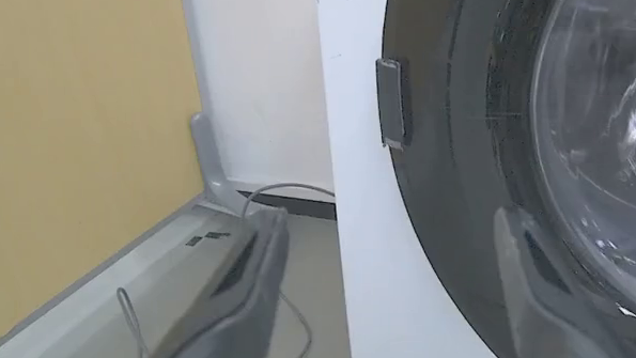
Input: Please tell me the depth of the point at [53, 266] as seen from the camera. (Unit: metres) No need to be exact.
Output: Looks like 0.88 metres.
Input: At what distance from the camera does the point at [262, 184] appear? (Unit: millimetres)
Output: I'd estimate 1177 millimetres.
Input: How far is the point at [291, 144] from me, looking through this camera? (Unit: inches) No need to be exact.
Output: Estimated at 43 inches.
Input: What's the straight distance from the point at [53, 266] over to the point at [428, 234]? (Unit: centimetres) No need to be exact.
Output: Best guess: 71 centimetres.
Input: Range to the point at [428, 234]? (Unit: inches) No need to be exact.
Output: Maybe 15 inches.
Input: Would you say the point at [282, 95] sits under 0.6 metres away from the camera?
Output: no
